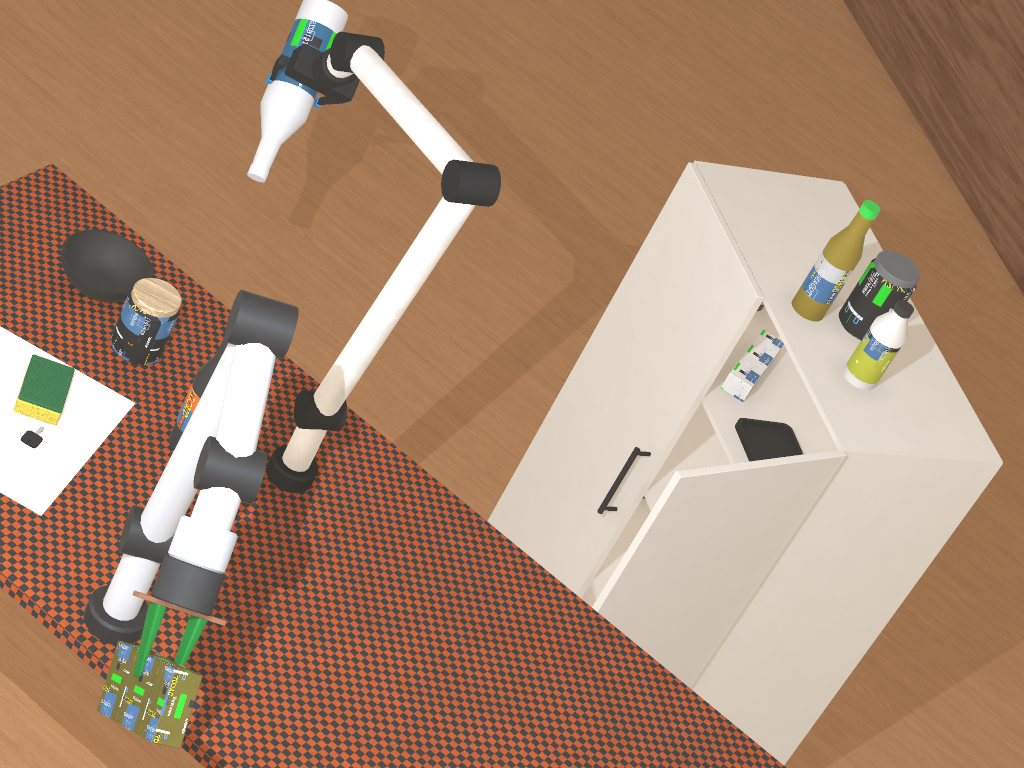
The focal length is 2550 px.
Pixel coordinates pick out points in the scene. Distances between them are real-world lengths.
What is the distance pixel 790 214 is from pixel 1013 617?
4.765 ft

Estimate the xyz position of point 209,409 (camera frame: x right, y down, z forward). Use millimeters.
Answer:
(-377, 32, 3180)

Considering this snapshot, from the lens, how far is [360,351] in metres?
3.666

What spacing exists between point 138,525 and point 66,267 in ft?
2.343

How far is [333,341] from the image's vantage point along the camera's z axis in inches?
208.53

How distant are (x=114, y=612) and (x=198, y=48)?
8.654 ft

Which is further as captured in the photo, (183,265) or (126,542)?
(183,265)

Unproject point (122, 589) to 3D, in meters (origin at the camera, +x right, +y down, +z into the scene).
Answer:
(-0.528, 0.279, 3.457)

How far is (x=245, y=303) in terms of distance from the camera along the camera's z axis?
3.049m

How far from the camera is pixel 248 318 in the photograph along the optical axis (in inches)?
119.92

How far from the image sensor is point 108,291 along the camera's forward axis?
3958 mm

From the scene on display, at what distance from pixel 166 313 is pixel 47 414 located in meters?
0.253

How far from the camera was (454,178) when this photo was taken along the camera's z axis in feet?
11.166

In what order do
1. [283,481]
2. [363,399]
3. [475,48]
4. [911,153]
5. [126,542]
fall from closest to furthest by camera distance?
[126,542] < [283,481] < [363,399] < [475,48] < [911,153]

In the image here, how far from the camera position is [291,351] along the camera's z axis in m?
5.219

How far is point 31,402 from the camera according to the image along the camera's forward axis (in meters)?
3.739

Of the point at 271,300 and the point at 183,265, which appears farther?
the point at 183,265

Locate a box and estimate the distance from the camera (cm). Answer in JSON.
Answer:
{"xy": [149, 696], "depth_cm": 302.8}

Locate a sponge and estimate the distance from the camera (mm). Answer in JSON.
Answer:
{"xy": [44, 390], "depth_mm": 3764}
